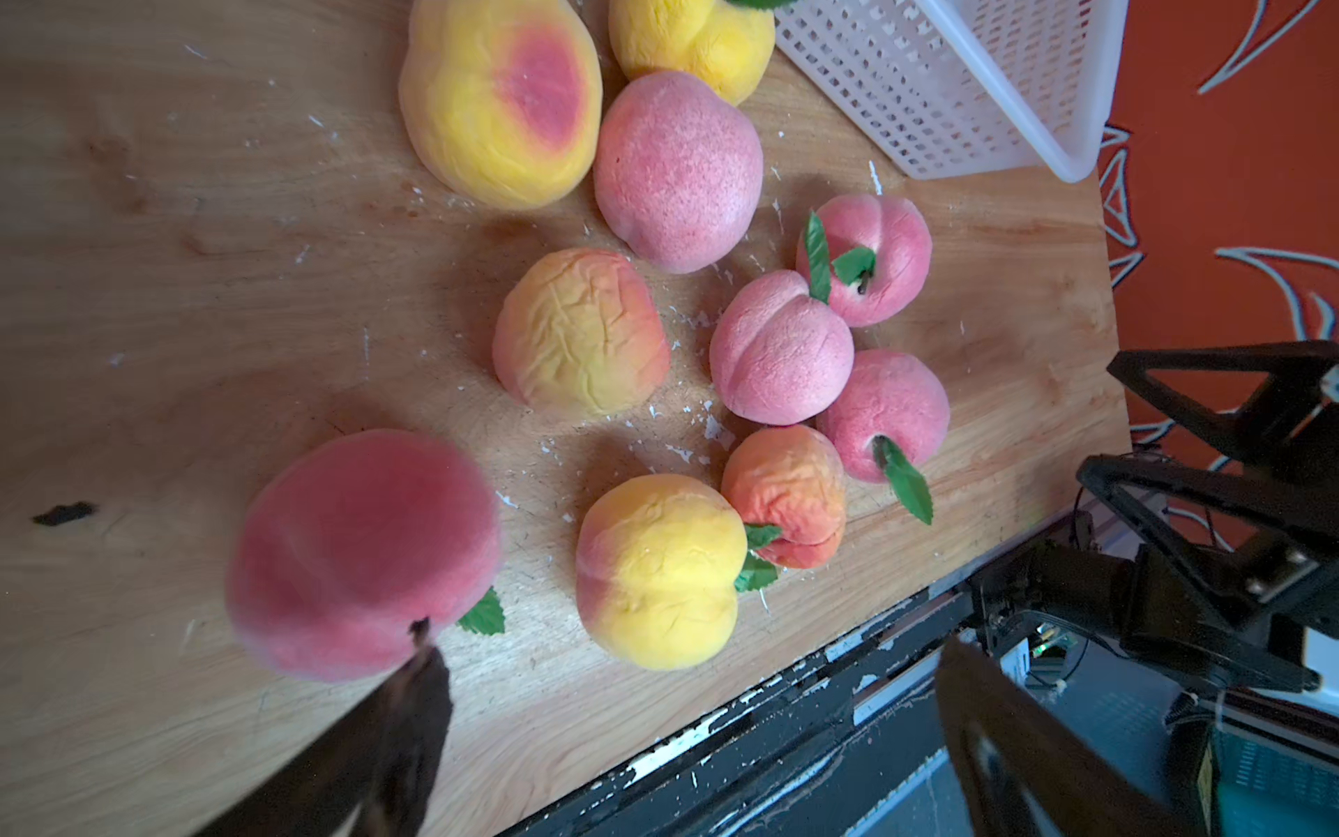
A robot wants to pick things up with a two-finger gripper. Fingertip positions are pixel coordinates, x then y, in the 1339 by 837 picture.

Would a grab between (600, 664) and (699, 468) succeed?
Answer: Yes

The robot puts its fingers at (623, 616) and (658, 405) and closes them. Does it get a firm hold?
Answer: No

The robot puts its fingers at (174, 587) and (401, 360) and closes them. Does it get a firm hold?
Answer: No

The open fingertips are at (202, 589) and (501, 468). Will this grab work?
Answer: Yes

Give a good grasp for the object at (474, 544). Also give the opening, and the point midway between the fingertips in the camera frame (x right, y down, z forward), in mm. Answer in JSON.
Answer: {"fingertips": [[230, 494], [510, 581]], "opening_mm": 90, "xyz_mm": [-101, 45, 162]}

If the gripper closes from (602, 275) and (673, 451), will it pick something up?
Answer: No

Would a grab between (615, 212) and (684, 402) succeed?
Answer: No

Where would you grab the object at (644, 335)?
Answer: [[520, 241], [623, 440]]

